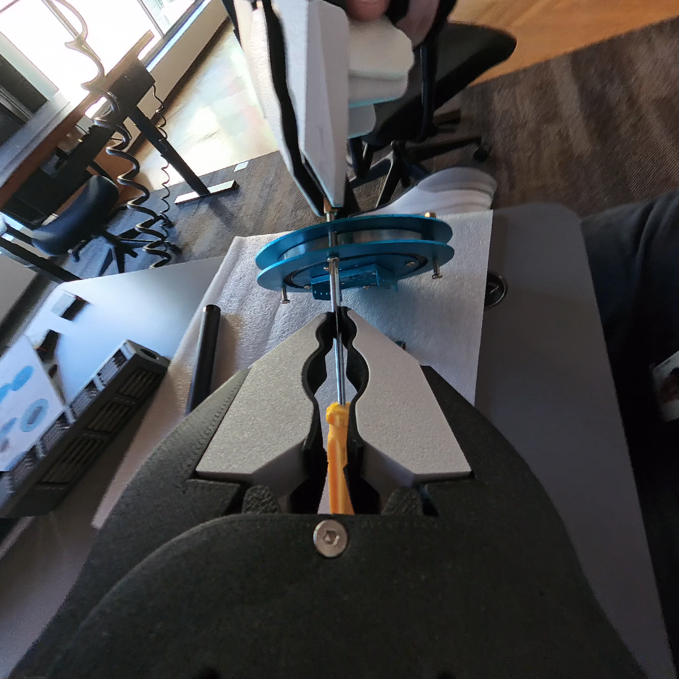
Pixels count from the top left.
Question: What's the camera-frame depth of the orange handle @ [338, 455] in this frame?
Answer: It's about 140 mm away.

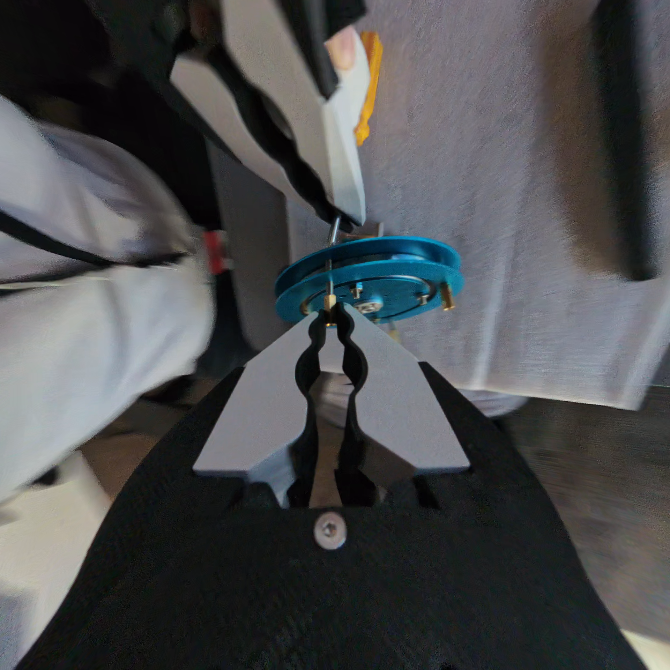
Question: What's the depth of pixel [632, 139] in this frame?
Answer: It's about 157 mm away.

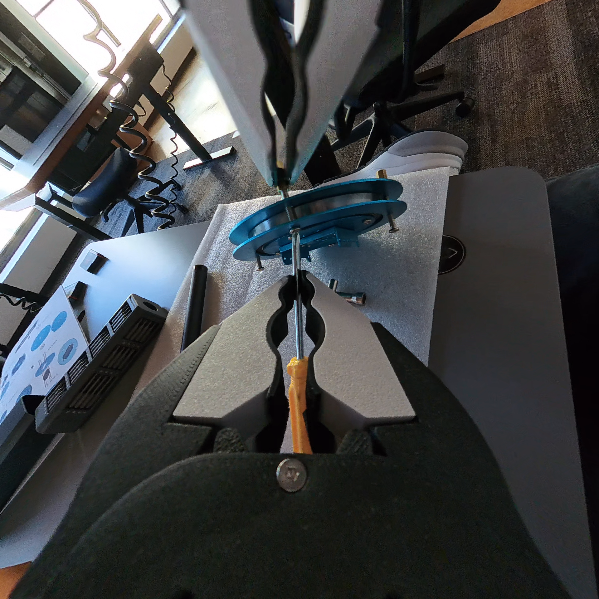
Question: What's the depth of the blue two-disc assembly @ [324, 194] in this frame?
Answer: It's about 124 mm away.

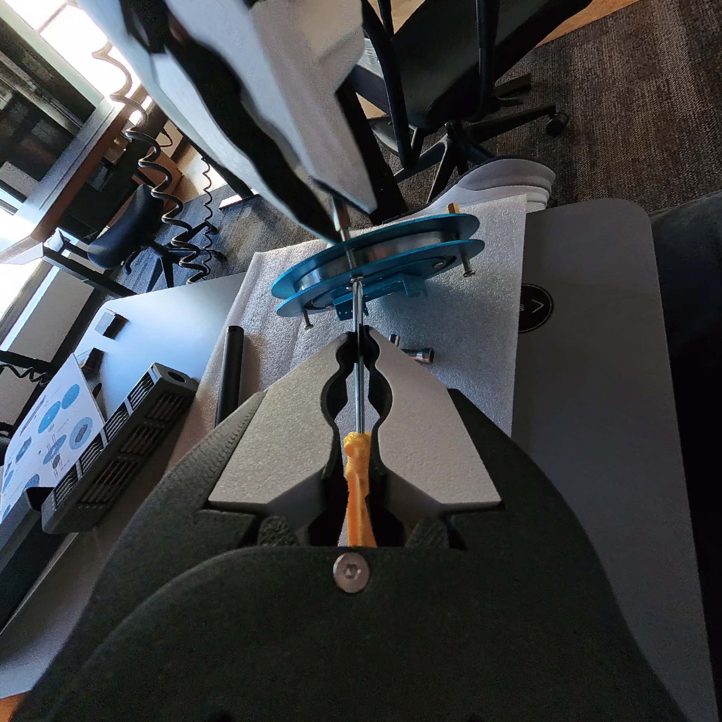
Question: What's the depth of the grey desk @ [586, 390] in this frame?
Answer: It's about 154 mm away.

